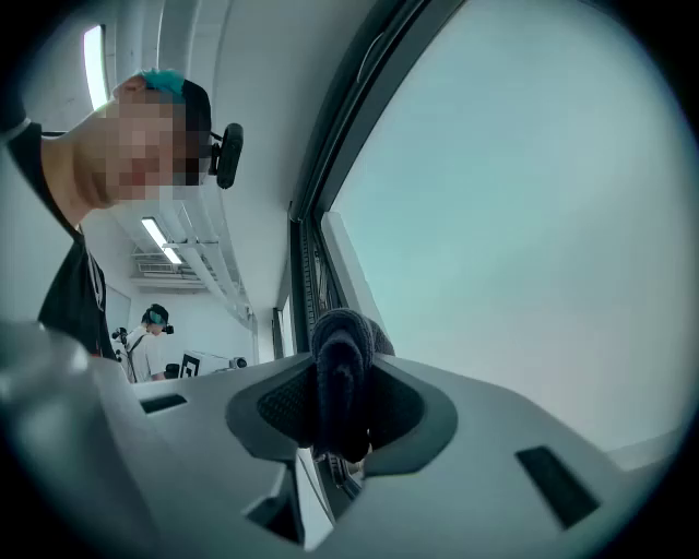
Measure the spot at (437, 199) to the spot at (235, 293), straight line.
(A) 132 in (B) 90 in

B

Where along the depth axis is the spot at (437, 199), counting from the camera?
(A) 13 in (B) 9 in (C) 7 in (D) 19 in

B

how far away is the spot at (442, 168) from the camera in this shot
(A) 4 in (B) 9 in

B

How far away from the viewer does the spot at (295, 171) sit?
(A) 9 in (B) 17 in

B

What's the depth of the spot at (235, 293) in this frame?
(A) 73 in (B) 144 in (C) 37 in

A

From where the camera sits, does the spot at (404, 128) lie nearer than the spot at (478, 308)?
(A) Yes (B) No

B

